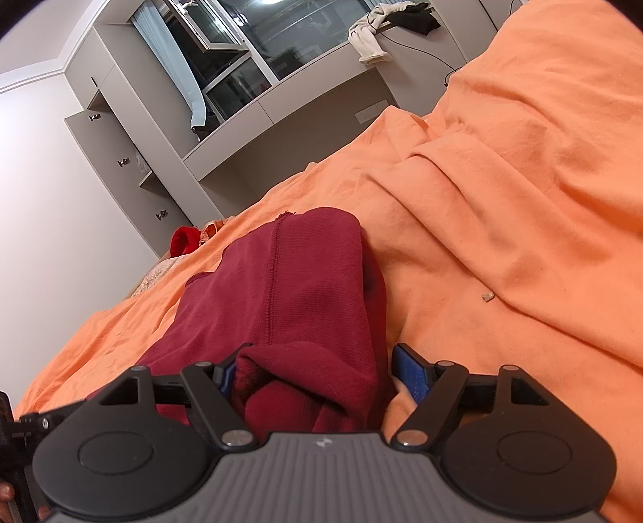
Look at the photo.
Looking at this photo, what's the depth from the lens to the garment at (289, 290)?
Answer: 18.4 cm
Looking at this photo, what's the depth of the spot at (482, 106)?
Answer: 21.2 cm
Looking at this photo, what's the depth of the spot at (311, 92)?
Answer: 140.2 cm
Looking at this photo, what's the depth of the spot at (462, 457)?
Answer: 4.8 cm
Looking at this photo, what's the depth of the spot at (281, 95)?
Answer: 143.5 cm
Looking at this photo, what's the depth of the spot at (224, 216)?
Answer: 197.2 cm
